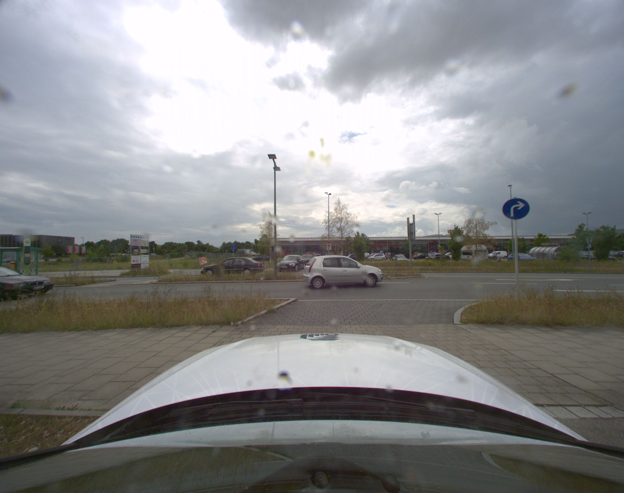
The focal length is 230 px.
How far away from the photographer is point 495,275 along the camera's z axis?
51.1 ft

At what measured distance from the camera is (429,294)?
8942 mm

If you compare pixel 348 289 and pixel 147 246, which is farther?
pixel 147 246

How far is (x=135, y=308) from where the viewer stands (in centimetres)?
607

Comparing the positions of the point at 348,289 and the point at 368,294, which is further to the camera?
the point at 348,289

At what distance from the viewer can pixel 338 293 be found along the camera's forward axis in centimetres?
922

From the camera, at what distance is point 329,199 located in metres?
34.3

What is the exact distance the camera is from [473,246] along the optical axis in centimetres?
2551

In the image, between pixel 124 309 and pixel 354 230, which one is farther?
pixel 354 230

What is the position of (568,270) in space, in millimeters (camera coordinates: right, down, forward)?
(19169, 1882, 17785)

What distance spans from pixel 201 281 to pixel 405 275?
11737 mm

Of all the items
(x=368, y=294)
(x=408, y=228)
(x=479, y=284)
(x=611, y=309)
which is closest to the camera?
(x=611, y=309)

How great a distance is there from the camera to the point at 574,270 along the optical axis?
17894mm

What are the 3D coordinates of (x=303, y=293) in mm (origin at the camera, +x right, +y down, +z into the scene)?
(-500, 1918, 9424)

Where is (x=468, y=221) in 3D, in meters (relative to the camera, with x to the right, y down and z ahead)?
(16.66, -2.57, 25.62)

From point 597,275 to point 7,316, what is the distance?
2736 centimetres

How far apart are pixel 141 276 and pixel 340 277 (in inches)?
692

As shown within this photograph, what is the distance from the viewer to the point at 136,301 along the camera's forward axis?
6689 mm

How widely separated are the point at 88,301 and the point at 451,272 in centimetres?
2030

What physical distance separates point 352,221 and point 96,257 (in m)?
89.2

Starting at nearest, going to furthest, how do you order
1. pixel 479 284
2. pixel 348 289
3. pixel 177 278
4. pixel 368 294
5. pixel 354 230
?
pixel 368 294 < pixel 348 289 < pixel 479 284 < pixel 177 278 < pixel 354 230

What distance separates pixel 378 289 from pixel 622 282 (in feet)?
41.2

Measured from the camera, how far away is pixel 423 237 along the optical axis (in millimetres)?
70340
